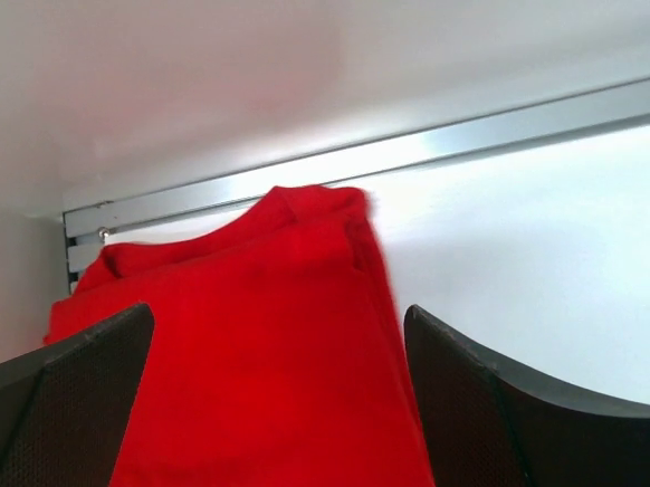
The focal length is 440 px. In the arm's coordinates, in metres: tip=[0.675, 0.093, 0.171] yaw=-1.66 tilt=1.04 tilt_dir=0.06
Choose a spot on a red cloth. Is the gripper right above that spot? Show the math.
Red cloth: at (274, 412)
Going straight down, the gripper lands at: (330, 318)
Offset right in the picture ≈ -0.034 m
Offset up in the picture ≈ -0.055 m
Picture right, in the arm's axes = (cos(yaw), sin(yaw)) = (cos(-1.66), sin(-1.66)) = (-0.089, -0.996)
Picture up, in the arm's axes = (-sin(yaw), cos(yaw)) = (0.996, -0.089)
Move = offset right × picture right + offset up × picture up = -0.034 × (-0.089, -0.996) + (-0.055) × (0.996, -0.089) = (-0.052, 0.039) m
Target = tip + move = (0.675, 0.093) + (-0.052, 0.039) = (0.623, 0.132) m
Length of the move = √((-0.052)² + 0.039²) = 0.065 m
Lined up (within 0.02 m)? 0.065 ≥ 0.02, so no
